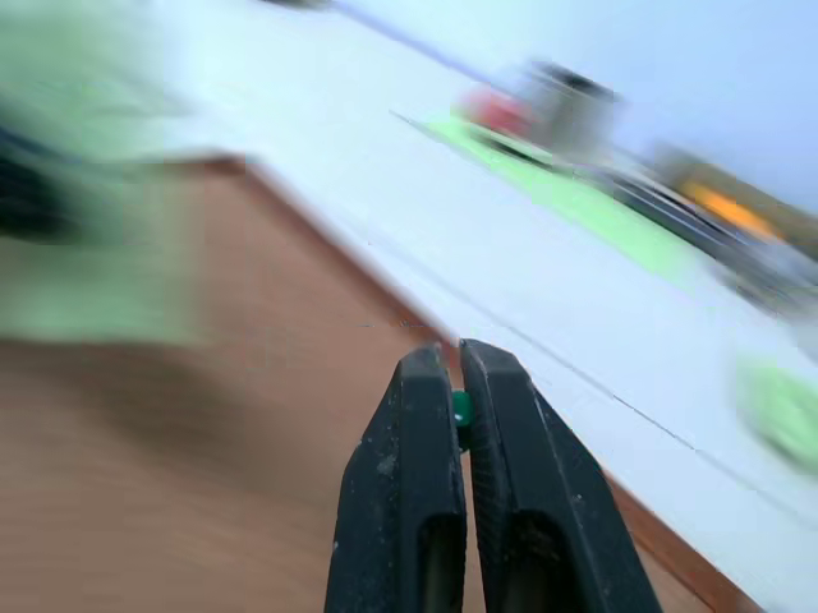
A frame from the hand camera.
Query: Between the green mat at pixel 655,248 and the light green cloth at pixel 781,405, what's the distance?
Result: 17.8 cm
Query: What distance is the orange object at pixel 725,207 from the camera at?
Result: 51.7 cm
